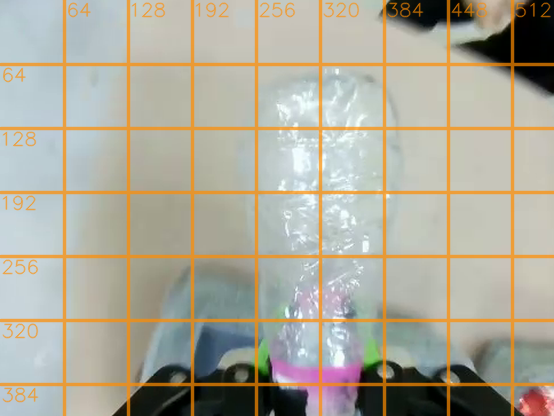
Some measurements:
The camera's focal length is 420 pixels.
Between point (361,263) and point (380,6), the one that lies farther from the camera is point (380,6).
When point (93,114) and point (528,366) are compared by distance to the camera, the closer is point (528,366).
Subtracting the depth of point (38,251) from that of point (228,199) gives -0.76 m.
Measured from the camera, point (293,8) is 0.33 m away.
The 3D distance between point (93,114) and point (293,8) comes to 0.94 m.
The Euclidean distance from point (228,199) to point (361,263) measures 0.25 m.
